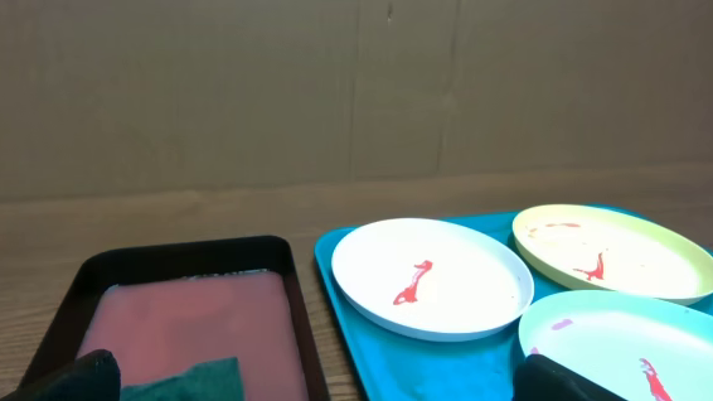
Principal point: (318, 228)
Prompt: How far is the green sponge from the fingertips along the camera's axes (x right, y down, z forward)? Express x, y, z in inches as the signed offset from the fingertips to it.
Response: (-3.0, 2.9, 6.4)

